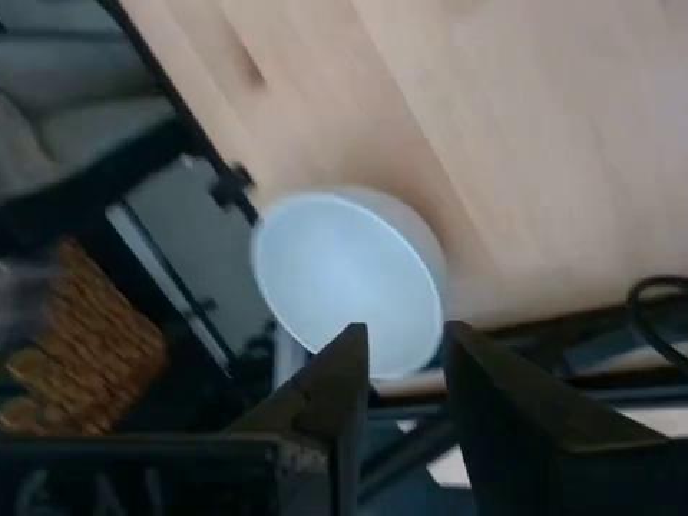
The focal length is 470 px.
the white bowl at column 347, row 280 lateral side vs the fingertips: Left
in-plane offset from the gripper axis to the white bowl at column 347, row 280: 2.3 cm left and 8.7 cm down
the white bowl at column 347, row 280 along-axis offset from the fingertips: 23.9 cm
